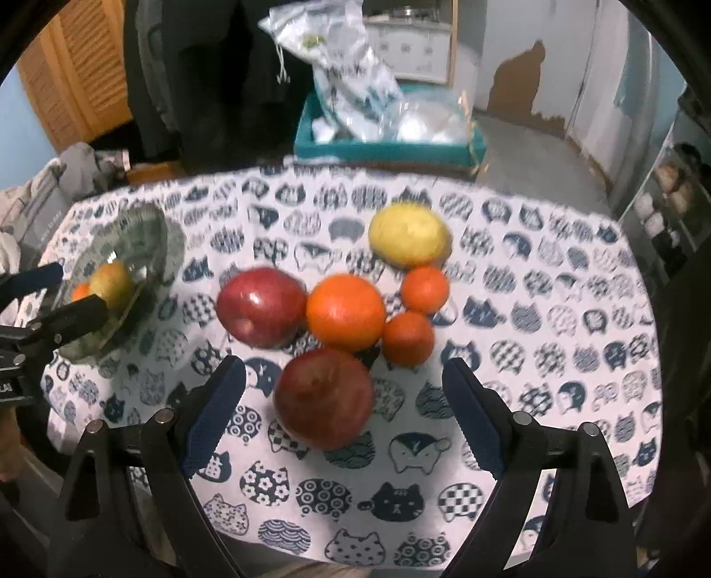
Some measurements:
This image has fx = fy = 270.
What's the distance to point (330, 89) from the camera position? 16.8 inches, roughly.
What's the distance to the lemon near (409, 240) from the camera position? 9.2 inches, roughly.
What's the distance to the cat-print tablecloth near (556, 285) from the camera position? 9.9 inches, roughly.
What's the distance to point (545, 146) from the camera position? 41.7 inches, roughly.
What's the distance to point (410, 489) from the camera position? 6.5 inches, roughly.
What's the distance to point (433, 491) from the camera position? 6.3 inches, roughly.
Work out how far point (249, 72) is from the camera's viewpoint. I'd estimate 17.9 inches.
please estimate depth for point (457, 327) Roughly 9.7 inches.
